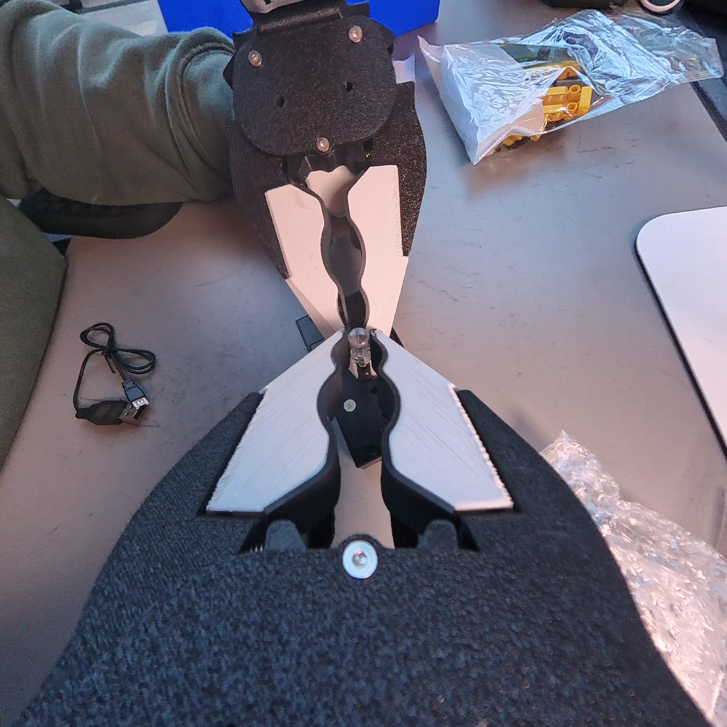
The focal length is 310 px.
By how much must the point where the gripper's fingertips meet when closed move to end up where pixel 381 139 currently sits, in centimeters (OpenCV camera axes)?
(0.8, -8.8, -1.3)

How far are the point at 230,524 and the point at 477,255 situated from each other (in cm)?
23.6

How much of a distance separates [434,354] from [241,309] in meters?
0.156

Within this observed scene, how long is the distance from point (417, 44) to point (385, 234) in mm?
349

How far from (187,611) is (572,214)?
30.5 centimetres

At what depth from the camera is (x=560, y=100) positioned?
0.817ft

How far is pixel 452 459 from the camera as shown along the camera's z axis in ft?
0.243

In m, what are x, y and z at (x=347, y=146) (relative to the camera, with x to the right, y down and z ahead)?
(-0.008, -0.100, 0.141)

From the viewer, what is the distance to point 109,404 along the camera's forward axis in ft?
0.724

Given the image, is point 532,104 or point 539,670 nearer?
point 539,670

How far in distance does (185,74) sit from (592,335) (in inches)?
12.97

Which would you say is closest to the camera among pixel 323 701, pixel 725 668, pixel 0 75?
pixel 323 701

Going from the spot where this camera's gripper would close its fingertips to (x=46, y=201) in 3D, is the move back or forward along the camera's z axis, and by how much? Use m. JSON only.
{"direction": "forward", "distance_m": 0.141}

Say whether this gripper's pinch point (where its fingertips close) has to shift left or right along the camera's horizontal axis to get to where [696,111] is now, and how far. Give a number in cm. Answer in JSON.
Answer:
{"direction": "right", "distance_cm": 27.5}

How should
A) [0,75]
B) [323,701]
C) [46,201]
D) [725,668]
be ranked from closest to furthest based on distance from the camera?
[323,701], [725,668], [0,75], [46,201]

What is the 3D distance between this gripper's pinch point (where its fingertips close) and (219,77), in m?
0.212

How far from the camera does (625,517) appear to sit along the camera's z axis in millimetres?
134

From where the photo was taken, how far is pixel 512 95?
0.792 ft

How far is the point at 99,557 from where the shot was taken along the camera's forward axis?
0.630ft

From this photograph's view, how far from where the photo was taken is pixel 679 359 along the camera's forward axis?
0.613ft

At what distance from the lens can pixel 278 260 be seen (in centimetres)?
15.1

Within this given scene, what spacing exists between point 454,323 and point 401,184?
0.103 meters

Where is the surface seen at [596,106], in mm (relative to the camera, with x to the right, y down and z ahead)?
(179, -197, 234)

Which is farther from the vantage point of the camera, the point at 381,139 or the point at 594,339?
the point at 594,339

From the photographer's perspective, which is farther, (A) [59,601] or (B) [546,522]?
(A) [59,601]

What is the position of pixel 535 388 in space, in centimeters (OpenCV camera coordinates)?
(10.8, 1.6, 19.3)

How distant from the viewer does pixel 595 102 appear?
0.236 m
